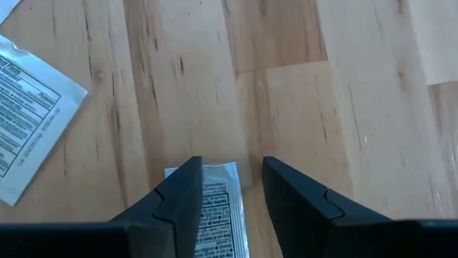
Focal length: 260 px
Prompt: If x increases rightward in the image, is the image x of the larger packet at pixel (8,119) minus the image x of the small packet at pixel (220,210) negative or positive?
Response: Negative.

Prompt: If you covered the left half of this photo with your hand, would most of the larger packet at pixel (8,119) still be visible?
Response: No.

